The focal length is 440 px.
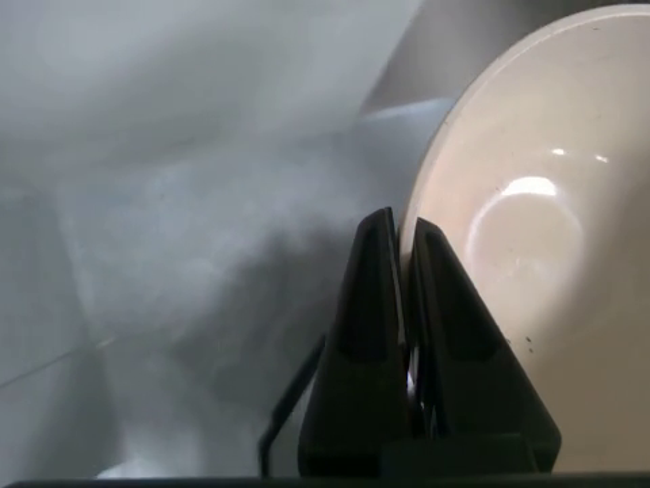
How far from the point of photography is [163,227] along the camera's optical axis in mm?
705

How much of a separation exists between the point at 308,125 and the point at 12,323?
411 mm

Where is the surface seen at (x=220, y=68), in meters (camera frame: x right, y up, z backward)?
(-0.070, 0.119, -0.304)

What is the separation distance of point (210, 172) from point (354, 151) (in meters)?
0.24

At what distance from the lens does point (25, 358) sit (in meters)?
0.54

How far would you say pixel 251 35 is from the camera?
268mm

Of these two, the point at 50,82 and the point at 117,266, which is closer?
the point at 50,82

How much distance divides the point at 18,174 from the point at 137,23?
273 mm

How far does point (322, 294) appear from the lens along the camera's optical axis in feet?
2.41

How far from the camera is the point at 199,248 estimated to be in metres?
0.71

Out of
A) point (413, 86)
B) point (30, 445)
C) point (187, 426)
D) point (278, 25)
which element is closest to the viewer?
point (278, 25)

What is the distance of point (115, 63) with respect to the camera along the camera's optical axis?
0.26 metres

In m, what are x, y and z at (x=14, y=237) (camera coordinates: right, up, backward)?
(-0.380, 0.007, -0.569)

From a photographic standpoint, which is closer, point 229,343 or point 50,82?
point 50,82

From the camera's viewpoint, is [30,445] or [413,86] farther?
[413,86]

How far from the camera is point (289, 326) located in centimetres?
73.2

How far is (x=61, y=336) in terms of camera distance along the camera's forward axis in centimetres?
62.0

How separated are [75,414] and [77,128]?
0.43 m

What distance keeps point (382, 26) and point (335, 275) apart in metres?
0.49

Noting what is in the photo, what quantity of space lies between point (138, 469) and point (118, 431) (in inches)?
2.78

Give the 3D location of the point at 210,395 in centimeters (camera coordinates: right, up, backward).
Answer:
(-18.3, -24.5, -72.1)

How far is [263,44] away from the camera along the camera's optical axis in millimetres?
284

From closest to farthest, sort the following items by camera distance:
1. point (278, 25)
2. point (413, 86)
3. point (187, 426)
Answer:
1. point (278, 25)
2. point (413, 86)
3. point (187, 426)
